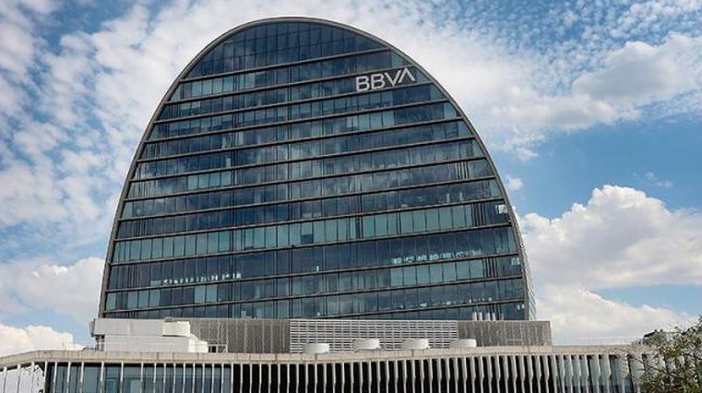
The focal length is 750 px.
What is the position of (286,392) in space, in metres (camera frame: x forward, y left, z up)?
(78.34, 6.76, -20.41)

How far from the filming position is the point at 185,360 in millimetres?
76441

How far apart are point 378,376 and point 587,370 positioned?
70.4 ft

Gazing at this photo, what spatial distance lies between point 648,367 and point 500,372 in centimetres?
1431

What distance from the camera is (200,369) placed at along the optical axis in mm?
76718

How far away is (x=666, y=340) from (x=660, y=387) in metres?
3.58

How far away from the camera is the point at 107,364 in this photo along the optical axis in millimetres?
74165

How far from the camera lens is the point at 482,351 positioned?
79.0m

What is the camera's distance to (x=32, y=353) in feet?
240

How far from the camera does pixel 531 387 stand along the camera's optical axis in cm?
7837

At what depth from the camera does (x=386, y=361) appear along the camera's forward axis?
3140 inches

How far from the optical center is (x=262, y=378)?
7819 centimetres

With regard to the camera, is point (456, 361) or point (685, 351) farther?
point (456, 361)

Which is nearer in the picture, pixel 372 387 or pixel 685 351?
pixel 685 351

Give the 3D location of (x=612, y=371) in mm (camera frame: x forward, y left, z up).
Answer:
(79824, -26999, -18124)

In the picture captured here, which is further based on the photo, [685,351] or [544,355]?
[544,355]

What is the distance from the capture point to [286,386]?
78.5m

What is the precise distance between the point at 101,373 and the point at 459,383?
36241 millimetres

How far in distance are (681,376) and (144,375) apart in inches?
1920

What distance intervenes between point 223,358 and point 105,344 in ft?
40.7

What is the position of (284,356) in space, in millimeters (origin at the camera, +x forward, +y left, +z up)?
(79228, 7035, -16873)
